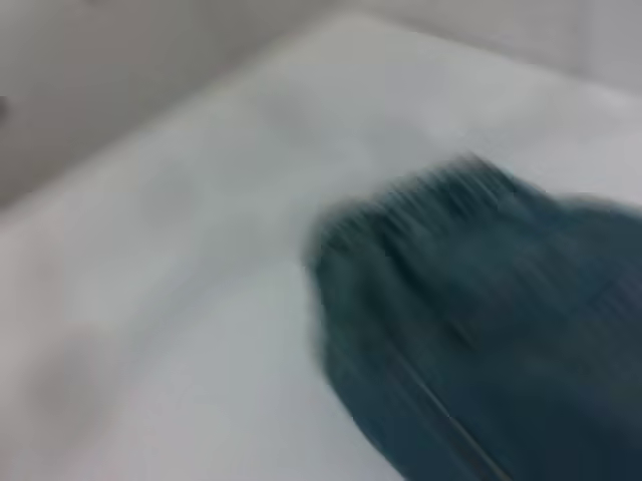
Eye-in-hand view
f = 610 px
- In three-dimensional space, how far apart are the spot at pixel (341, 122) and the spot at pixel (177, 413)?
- About 0.307 metres.
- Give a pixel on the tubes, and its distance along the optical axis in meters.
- Not visible.
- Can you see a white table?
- Yes.
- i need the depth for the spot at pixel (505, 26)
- About 0.542 metres.
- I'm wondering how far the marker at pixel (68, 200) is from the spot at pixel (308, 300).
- Not in frame.
